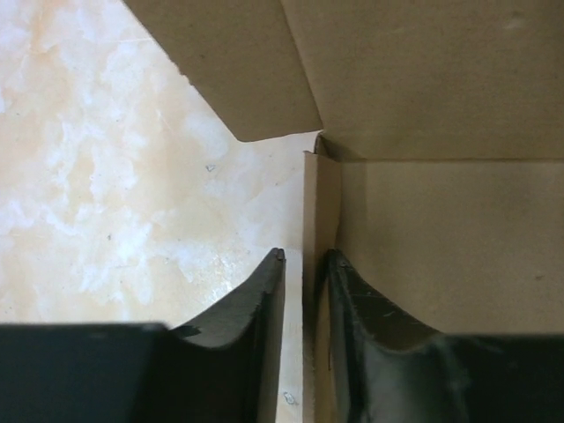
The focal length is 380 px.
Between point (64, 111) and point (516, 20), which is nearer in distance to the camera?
point (516, 20)

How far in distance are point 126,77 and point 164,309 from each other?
0.114 m

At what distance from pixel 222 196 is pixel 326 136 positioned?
0.211 feet

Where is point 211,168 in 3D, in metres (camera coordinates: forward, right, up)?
(0.177, -0.032, 0.020)

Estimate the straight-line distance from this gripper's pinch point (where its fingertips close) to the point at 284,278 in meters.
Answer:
0.012

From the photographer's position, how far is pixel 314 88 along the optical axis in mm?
101

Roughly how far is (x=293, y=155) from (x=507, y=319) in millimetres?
106

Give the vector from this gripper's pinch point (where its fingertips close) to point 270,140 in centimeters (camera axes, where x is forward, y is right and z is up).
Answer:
(2.0, -1.5, 5.1)

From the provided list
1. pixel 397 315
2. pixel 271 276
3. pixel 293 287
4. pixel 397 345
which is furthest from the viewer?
pixel 293 287

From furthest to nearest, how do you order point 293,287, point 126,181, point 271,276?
point 126,181, point 293,287, point 271,276

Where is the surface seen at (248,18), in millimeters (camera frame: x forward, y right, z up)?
(78, -7, 39)

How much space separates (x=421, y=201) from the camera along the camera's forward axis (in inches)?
5.74

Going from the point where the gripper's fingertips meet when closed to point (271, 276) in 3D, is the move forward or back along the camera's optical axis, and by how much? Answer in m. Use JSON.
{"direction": "back", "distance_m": 0.034}

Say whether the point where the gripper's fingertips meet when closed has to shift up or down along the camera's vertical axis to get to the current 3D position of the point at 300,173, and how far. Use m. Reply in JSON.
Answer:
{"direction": "up", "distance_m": 0.036}

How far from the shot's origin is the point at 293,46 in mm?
85

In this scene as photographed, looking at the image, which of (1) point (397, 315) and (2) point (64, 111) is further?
(2) point (64, 111)

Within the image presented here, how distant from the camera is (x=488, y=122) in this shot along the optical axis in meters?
0.110

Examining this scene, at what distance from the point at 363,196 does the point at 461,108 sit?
56 millimetres

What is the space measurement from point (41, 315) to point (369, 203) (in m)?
0.179

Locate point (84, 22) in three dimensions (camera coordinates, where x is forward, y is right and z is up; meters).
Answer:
(0.197, -0.100, 0.096)

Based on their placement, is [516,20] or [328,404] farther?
[328,404]

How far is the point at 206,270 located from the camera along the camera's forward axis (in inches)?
7.00

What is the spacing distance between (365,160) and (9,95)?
0.193m

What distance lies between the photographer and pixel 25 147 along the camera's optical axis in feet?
0.682

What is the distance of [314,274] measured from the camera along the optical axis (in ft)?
0.436

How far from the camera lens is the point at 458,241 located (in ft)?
0.466

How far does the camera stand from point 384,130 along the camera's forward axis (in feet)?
0.402
